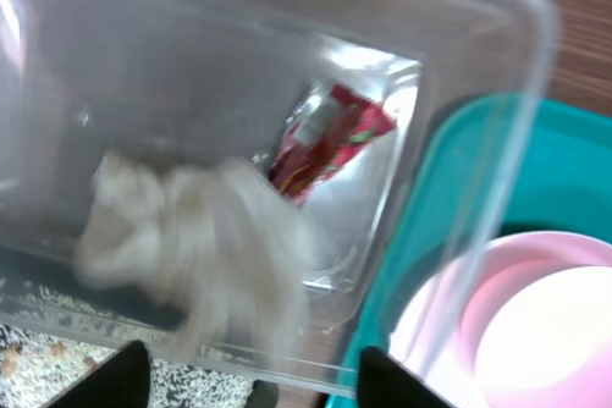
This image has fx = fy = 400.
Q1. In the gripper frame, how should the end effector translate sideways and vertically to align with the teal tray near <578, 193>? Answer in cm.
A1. Go 22.0 cm to the right and 2.9 cm down.

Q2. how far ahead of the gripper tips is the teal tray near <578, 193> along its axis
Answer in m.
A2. Roughly 0.178 m ahead of the tips.

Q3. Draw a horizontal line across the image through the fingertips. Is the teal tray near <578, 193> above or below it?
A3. In the image, the teal tray near <578, 193> is above the fingertips.

